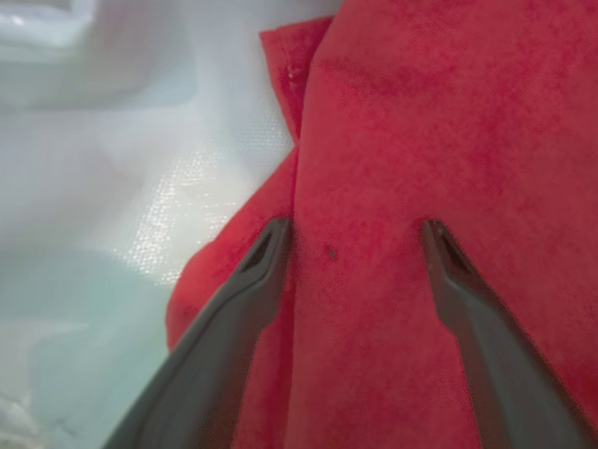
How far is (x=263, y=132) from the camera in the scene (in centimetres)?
10.7

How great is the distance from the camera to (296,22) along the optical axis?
9.8 cm

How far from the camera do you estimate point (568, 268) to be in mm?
95

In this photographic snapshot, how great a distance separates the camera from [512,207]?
9.7cm

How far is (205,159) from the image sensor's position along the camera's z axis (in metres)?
0.109

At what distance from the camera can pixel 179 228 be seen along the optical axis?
0.112 meters

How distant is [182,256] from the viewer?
113mm
